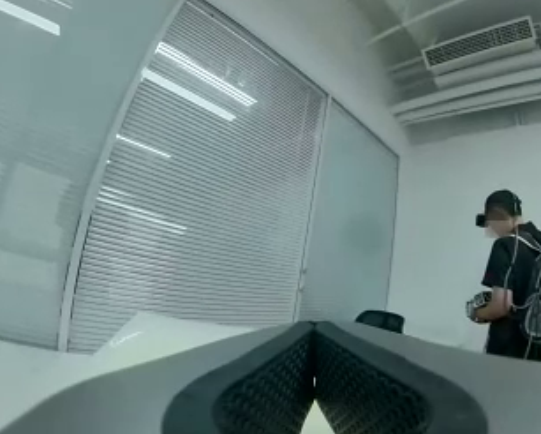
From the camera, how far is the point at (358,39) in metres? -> 1.87
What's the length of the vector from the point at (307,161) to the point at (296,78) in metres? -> 0.52
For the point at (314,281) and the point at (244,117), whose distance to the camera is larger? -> point at (314,281)
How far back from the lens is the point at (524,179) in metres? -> 1.55
